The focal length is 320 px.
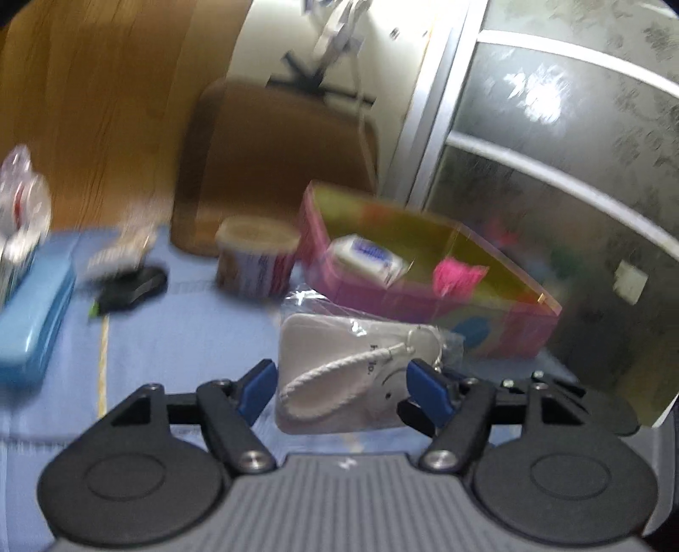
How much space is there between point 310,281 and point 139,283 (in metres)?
0.164

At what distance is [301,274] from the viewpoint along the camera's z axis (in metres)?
0.359

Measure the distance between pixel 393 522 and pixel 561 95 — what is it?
64.6 cm

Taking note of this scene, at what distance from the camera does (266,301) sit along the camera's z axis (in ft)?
0.956

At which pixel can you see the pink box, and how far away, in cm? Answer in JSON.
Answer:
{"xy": [425, 297], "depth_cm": 24.9}

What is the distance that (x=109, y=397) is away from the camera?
0.483ft

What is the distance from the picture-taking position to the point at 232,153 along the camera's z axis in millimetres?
423

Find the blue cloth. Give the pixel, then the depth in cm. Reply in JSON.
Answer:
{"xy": [183, 331], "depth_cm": 22.4}

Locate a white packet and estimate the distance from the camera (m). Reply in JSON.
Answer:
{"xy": [365, 259], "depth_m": 0.405}

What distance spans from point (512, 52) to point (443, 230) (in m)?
0.423

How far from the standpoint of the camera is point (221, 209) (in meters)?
0.447

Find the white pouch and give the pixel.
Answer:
(340,374)

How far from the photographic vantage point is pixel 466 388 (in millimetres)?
98

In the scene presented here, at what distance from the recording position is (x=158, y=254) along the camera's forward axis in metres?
0.318

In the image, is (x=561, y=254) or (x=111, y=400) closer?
(x=111, y=400)

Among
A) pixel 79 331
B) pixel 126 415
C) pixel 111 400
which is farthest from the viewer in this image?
pixel 79 331

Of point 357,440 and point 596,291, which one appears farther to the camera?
point 596,291

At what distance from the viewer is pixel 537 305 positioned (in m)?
0.364

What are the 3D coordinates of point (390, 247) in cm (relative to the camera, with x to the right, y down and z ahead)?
(7.3, -7.4, 53.3)

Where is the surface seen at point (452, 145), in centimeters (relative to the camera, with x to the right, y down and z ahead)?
(22.4, -30.9, 59.5)

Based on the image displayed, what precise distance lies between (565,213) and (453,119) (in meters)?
0.311
